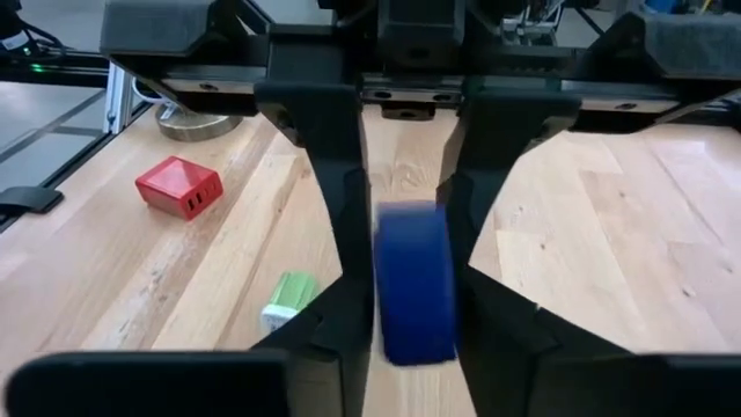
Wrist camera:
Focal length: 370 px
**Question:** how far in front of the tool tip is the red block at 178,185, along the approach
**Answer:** 21.3cm more.

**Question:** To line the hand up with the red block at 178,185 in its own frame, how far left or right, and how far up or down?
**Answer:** The gripper should go 17.9cm to the left and 3.7cm down.

